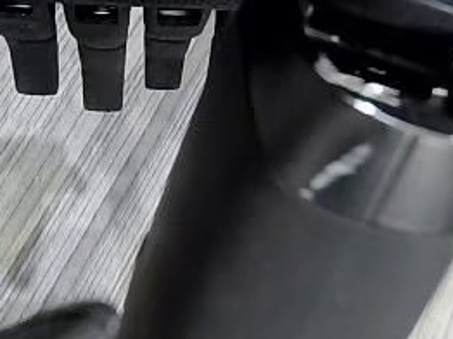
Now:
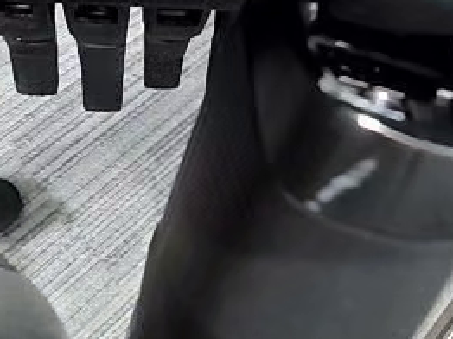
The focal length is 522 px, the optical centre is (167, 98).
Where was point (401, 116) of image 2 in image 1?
on the gripper
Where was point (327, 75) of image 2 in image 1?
on the gripper
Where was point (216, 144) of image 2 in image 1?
on the gripper
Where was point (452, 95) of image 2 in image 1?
on the gripper
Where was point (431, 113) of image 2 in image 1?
on the gripper
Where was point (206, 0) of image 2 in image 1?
on the gripper
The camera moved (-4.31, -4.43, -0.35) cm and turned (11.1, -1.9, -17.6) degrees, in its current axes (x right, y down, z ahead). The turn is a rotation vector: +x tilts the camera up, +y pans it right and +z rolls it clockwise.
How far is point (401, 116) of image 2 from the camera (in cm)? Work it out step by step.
In image 1: it moves with the camera, so can't triangulate
Depth by eye ≈ 6.2 cm
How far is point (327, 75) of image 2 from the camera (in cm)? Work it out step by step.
In image 1: it moves with the camera, so can't triangulate
Depth by eye ≈ 6.2 cm
